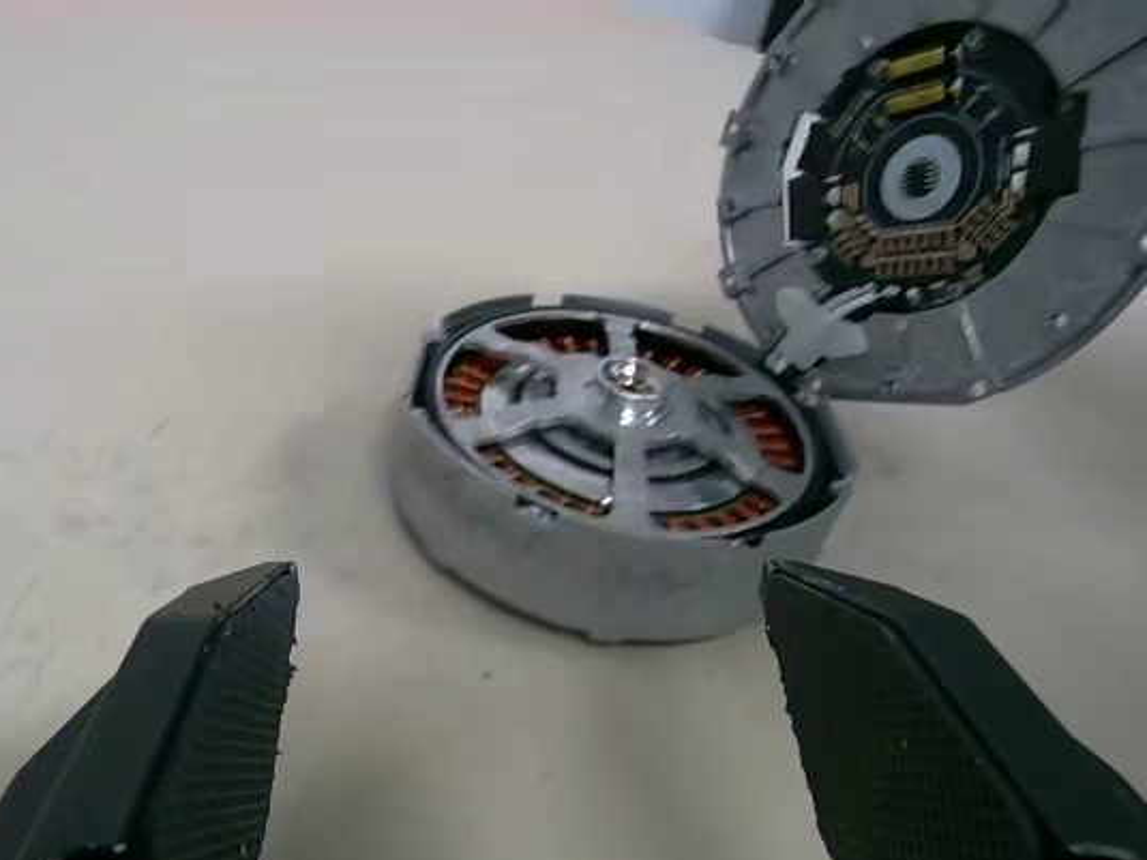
**Question:** width of the round motor housing near (605,466)?
**Answer:** 9.0 centimetres

**Question:** How far from the lid near (935,172) is the round motor housing near (605,466)?
**Answer:** 8.8 centimetres

